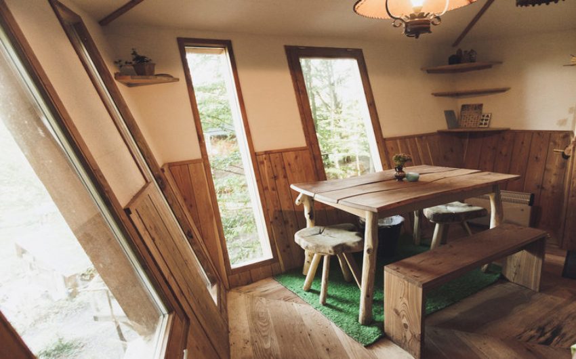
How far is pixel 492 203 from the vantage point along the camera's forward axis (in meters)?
2.51

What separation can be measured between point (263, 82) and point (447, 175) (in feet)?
6.23

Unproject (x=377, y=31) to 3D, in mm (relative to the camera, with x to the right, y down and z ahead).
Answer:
(994, -1651, 3211)

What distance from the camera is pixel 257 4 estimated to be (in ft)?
7.76

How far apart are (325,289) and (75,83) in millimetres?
2050

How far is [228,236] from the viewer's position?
2709mm

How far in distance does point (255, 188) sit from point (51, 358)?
2.16 m

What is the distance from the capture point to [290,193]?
2.89 metres

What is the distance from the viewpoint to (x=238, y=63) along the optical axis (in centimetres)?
275

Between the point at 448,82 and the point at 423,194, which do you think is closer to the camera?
the point at 423,194

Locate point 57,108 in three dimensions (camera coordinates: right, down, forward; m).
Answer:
(-0.81, -0.25, 1.01)

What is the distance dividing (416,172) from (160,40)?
2.56 m

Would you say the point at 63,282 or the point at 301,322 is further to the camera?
the point at 301,322

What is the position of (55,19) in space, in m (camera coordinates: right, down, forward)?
(-1.14, -0.79, 1.41)

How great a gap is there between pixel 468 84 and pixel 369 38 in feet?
5.38

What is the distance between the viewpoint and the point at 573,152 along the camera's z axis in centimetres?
287

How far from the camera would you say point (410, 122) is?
3.69 m

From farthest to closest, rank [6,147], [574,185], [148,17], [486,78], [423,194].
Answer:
[486,78] → [574,185] → [148,17] → [423,194] → [6,147]

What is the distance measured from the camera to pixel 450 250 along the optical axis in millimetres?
2031

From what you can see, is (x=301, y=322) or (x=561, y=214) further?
(x=561, y=214)

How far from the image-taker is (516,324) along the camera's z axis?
1877 millimetres

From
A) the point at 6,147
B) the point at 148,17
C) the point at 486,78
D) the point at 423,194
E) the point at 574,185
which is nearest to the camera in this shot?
the point at 6,147

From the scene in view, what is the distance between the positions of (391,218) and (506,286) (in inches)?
42.1
